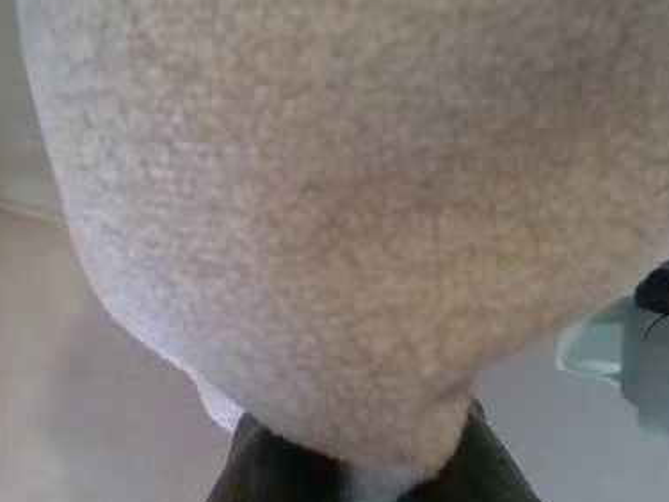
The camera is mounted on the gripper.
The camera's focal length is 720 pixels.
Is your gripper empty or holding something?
Holding something
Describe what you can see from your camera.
A soft, fuzzy beige or pinkish piece of fabric fills most of the view, narrowing down to the dark gripper fingers at the bottom. Behind it is a plain, pale surface. At the right edge there is a pale, translucent-looking object with something dark above it.
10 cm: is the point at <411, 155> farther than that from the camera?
No.
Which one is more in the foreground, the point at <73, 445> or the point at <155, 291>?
point at <155, 291>
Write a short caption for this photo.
Gripper holding fuzzy beige fabric up close
